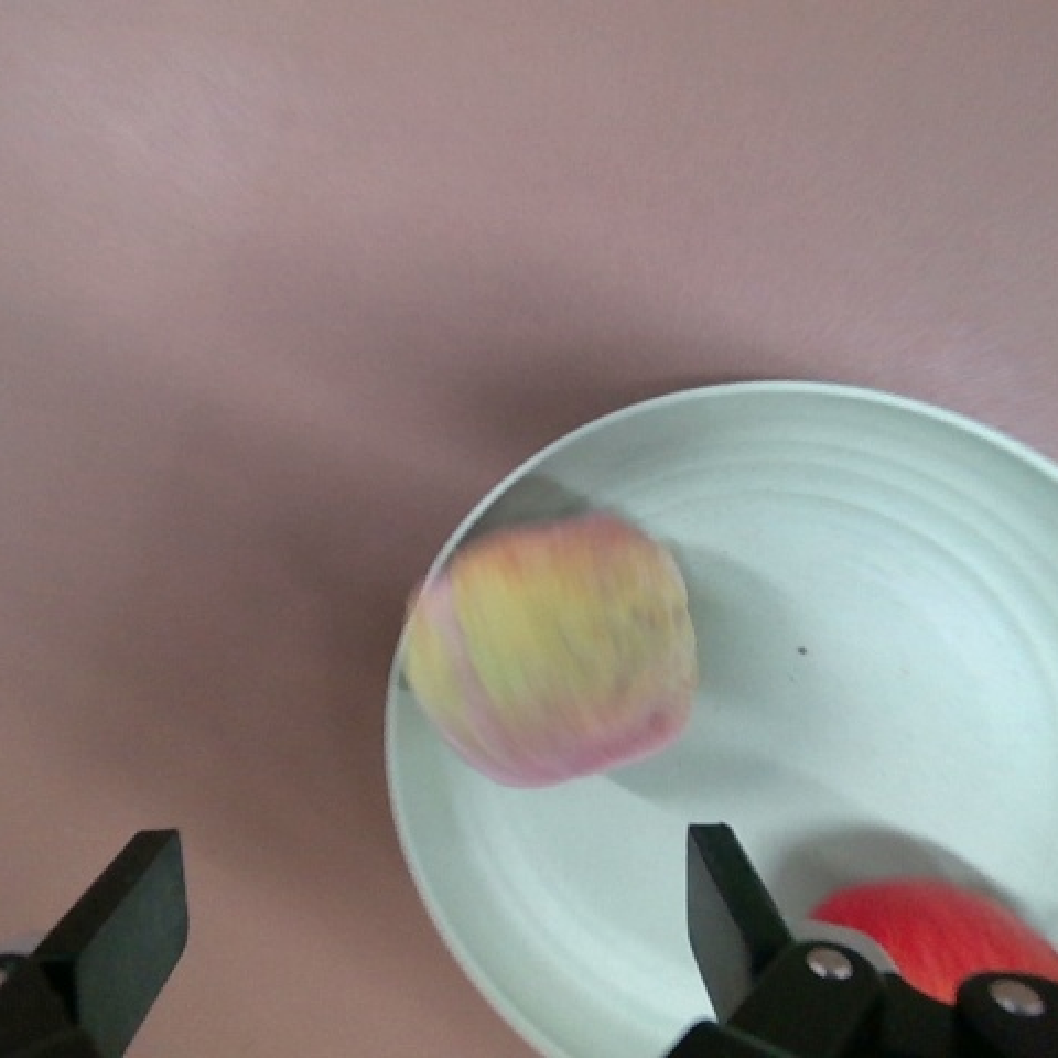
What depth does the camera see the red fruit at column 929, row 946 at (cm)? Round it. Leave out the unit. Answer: 20
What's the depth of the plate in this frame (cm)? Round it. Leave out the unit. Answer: 23
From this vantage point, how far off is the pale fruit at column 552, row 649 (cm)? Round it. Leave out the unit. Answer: 21
